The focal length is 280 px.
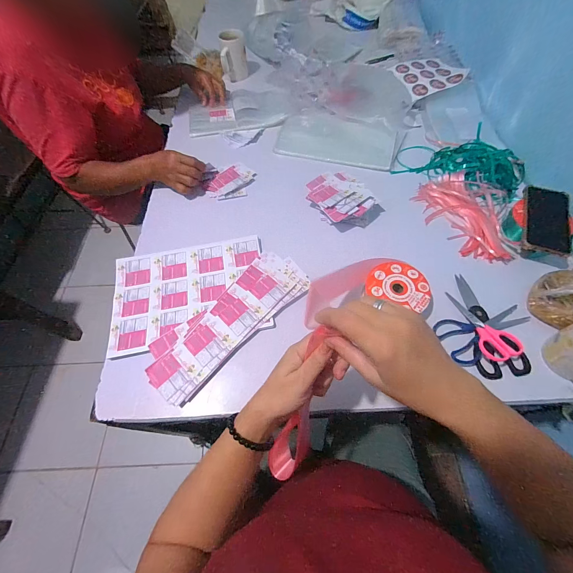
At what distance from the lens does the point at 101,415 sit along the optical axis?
0.455m

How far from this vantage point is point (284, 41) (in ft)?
2.922

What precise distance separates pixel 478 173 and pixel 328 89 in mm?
465

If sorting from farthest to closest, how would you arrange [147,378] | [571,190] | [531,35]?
[531,35] > [571,190] > [147,378]

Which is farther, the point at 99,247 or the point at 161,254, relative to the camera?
the point at 99,247

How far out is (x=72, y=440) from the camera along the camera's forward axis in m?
1.133

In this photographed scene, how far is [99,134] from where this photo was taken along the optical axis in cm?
69.2

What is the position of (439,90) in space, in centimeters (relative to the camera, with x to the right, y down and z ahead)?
(45.0, -57.8, 81.9)

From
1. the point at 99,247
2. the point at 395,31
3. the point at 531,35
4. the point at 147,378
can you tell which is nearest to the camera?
the point at 147,378

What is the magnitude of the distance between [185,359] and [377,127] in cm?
77.3

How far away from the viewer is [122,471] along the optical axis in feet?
3.734

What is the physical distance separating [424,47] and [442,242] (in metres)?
0.862

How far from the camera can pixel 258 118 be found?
82.0 centimetres

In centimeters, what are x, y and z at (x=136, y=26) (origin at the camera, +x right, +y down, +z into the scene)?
(-44.8, -77.8, 83.0)

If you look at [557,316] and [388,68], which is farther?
[388,68]

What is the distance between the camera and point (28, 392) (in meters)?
1.255

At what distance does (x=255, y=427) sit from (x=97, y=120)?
0.789 metres

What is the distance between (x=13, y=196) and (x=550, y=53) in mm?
1948

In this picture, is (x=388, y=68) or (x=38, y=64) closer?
(x=38, y=64)

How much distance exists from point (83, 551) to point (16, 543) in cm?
25.9

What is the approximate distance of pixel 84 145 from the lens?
0.664m

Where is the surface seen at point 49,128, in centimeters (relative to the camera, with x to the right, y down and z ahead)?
(-52.7, -35.0, 61.7)

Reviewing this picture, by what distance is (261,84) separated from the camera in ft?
3.050
